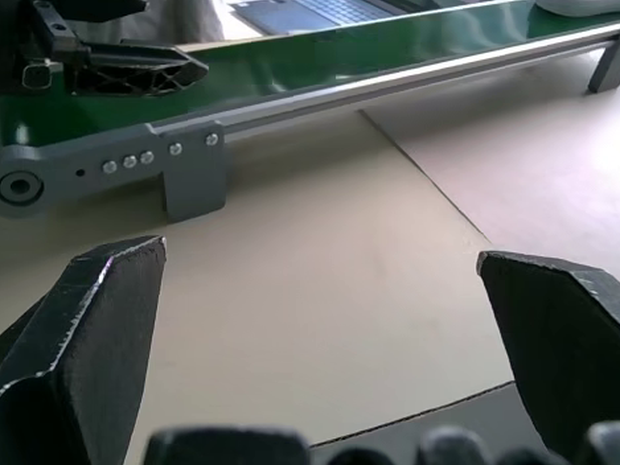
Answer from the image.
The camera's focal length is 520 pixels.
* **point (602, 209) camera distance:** 387 millimetres
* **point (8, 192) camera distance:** 240 millimetres
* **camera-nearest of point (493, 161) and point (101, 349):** Point (101, 349)
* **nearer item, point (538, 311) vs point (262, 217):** Point (538, 311)
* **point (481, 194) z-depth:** 390 millimetres
